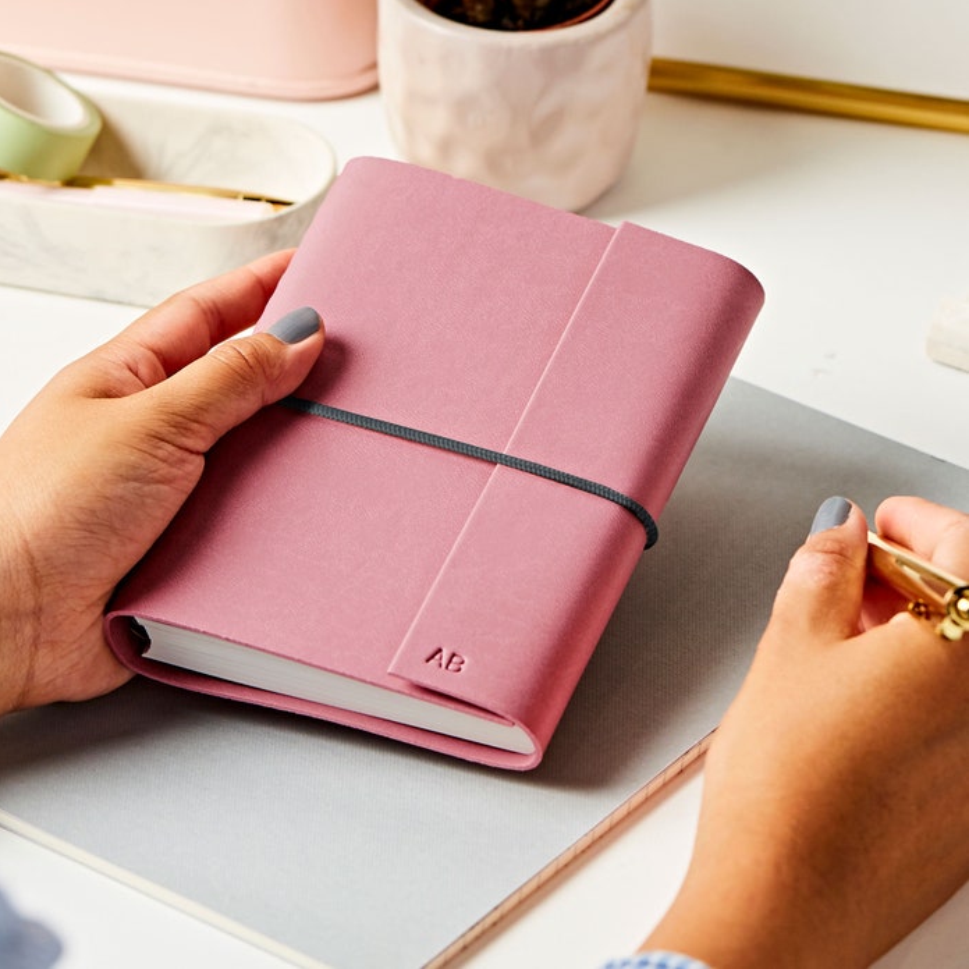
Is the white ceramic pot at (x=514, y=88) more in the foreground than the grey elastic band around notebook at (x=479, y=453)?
no
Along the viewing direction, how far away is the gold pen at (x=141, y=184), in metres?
0.832
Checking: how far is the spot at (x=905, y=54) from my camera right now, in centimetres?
87.1
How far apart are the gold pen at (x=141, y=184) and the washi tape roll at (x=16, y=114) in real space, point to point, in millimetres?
55
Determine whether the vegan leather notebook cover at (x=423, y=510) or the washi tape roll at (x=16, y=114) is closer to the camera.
vegan leather notebook cover
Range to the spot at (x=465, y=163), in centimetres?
82.6
